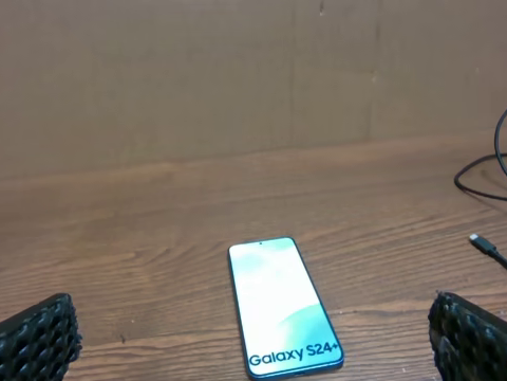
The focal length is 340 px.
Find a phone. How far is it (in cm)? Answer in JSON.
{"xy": [289, 340], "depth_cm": 27.5}
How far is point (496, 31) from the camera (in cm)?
59.1
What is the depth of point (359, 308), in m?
0.309
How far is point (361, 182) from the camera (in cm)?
51.3
